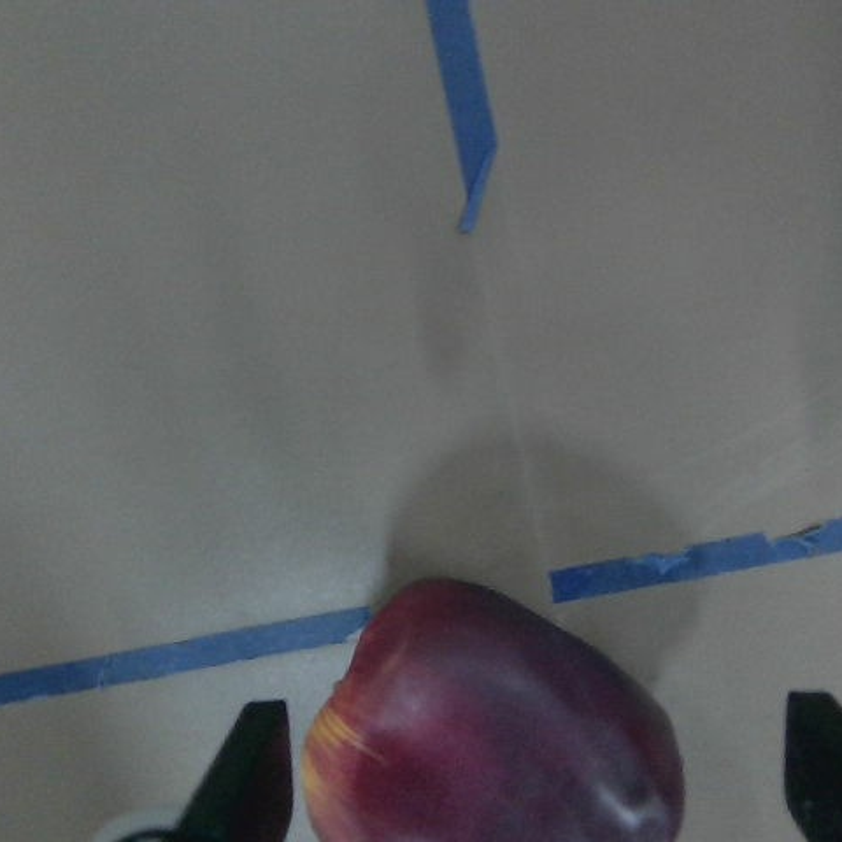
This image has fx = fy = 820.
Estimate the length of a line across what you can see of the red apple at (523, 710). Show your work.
Real size ≈ 8.3 cm
Opposite edges: (323, 710), (660, 710)
Size in the image = 660 - 323 = 337 px
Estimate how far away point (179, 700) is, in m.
0.238
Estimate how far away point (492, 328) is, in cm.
20.7
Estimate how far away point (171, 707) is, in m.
0.239
